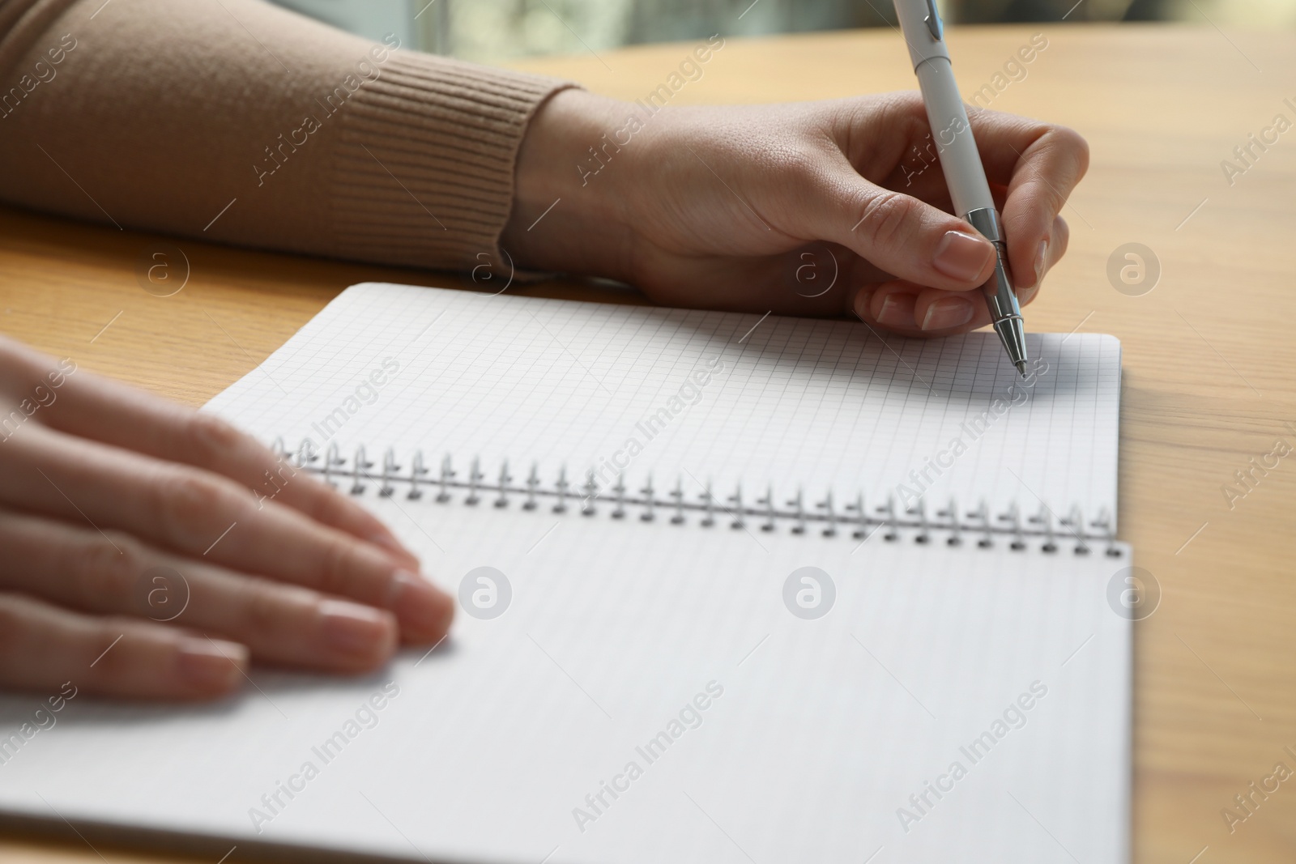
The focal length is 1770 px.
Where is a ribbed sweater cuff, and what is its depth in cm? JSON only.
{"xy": [431, 162], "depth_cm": 48.0}
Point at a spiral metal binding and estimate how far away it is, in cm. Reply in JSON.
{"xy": [712, 503], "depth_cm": 36.3}
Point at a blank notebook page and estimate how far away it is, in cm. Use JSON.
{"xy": [680, 420], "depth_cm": 39.5}
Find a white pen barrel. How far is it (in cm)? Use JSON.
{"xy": [952, 138], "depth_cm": 42.7}
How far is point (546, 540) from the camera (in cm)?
35.2
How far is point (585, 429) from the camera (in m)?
0.39
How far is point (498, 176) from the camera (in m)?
0.48
